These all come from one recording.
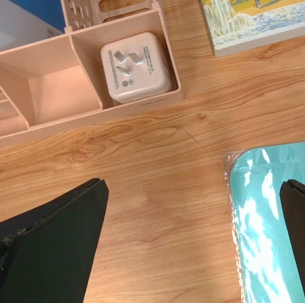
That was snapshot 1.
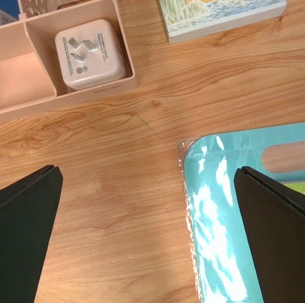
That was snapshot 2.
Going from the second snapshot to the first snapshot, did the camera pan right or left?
left
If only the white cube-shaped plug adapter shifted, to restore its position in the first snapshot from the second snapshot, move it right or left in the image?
right
